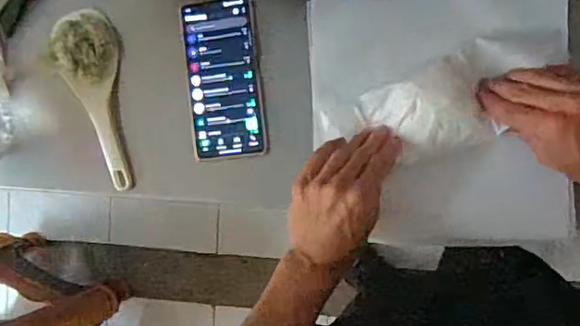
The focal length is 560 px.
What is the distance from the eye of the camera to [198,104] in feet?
1.962

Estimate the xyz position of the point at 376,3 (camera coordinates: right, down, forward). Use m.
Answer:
(0.086, -0.159, 0.575)

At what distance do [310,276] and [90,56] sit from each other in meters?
0.326

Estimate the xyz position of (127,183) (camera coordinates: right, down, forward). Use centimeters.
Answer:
(-17.7, 2.3, 61.3)

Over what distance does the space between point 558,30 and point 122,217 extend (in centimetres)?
118.1

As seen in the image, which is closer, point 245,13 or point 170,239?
point 245,13

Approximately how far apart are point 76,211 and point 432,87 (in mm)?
1201

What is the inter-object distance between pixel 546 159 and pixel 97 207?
1.215m

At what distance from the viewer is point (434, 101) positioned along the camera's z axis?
529mm

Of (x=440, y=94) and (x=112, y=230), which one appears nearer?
(x=440, y=94)

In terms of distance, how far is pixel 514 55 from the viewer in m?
0.552

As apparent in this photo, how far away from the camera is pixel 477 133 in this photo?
1.784 feet

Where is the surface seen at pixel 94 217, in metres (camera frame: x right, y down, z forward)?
(-0.515, 0.145, 1.476)

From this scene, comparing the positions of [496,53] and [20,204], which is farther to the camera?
[20,204]

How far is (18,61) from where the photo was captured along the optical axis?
0.641 m

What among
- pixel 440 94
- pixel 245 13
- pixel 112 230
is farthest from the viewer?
pixel 112 230

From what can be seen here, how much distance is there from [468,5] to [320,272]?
0.961ft

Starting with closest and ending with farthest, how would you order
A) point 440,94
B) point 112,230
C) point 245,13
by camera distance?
point 440,94 → point 245,13 → point 112,230

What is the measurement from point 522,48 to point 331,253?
27.1cm

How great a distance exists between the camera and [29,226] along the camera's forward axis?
152.7 cm

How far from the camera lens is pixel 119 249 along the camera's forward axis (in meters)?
1.395

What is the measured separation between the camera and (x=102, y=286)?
1365 millimetres

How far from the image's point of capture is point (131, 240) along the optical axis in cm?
147.8
